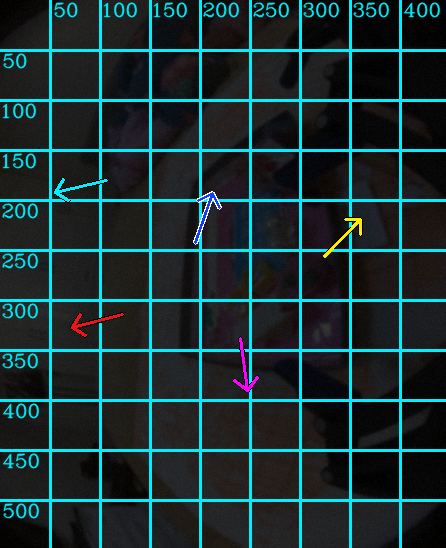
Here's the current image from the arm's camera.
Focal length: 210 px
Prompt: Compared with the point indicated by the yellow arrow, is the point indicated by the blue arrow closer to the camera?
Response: No

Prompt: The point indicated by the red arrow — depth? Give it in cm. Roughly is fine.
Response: ~196 centimeters

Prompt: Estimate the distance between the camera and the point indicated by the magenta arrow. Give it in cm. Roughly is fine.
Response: ~22 centimeters

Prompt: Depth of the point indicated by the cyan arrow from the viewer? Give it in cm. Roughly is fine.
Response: ~205 centimeters

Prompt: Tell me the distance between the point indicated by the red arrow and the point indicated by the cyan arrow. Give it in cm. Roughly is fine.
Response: ~179 centimeters

